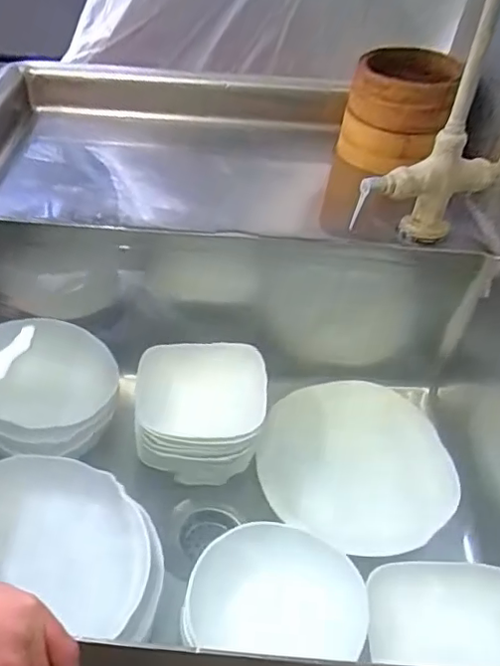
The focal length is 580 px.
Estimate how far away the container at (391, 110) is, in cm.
76.8
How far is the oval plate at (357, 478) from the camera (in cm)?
66.8
